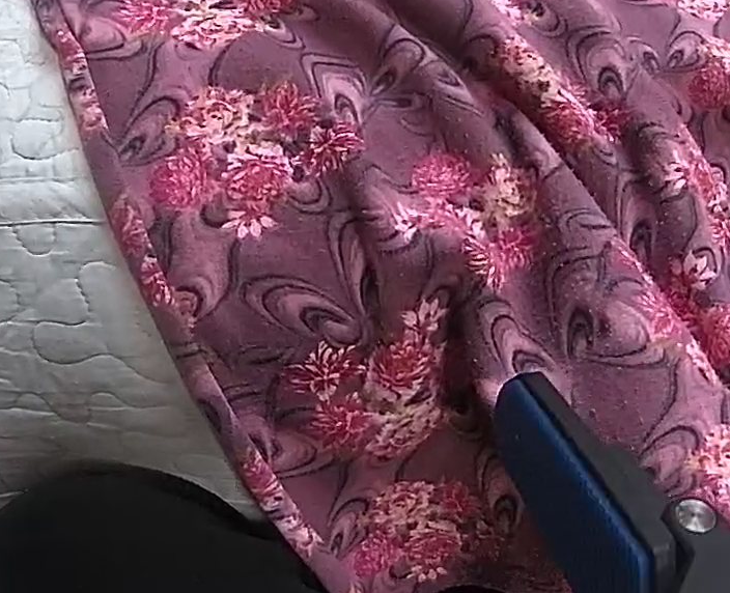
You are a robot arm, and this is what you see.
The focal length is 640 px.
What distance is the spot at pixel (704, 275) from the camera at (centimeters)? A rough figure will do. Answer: Approximately 19 centimeters.
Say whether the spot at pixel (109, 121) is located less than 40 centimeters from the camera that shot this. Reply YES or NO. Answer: YES
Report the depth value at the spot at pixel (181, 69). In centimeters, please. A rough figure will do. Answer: Maybe 19 centimeters.
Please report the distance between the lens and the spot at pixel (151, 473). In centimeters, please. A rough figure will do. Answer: Roughly 19 centimeters.
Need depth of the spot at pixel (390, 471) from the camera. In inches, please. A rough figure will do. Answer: Close to 8 inches.
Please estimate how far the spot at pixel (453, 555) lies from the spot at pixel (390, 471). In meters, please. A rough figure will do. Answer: Looks like 0.04 meters.
